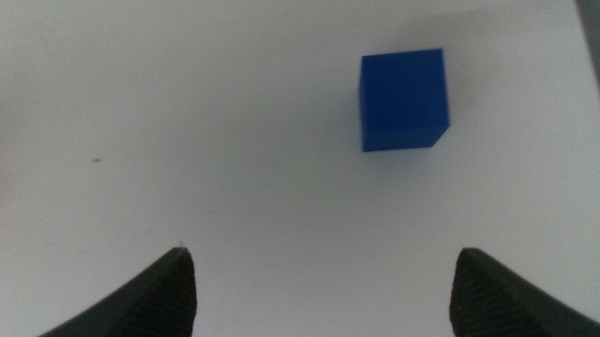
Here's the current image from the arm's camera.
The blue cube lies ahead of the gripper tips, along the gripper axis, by 6.0 inches.
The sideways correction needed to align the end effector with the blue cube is 2.2 inches to the right.
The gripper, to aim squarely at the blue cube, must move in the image up.
